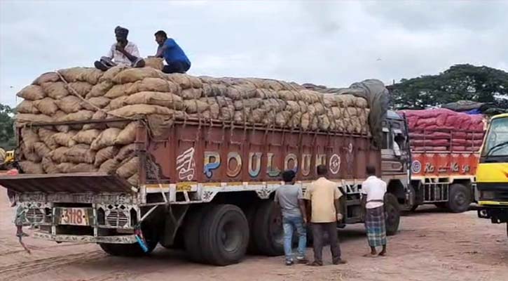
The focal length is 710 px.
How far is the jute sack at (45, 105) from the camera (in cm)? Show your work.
Edges: (34, 106), (57, 106)
True size ≈ 33.2 cm
Apparent size = 57 - 34 = 23 px
Distance = focal length · true size / apparent size = 710 · 33.2 / 23 = 1024.9 cm
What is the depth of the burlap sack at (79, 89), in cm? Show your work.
Edges: (69, 82), (86, 94)
True size ≈ 29.6 cm
Apparent size = √((86 - 69)² + (94 - 82)²) = 21 px
Distance = focal length · true size / apparent size = 710 · 29.6 / 21 = 1000.8 cm
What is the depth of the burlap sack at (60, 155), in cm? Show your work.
Edges: (50, 158), (69, 148)
True size ≈ 29.6 cm
Apparent size = √((69 - 50)² + (158 - 148)²) = 21 px
Distance = focal length · true size / apparent size = 710 · 29.6 / 21 = 1000.8 cm
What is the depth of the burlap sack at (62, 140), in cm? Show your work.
Edges: (52, 136), (74, 135)
True size ≈ 31.2 cm
Apparent size = √((74 - 52)² + (136 - 135)²) = 22 px
Distance = focal length · true size / apparent size = 710 · 31.2 / 22 = 1006.9 cm
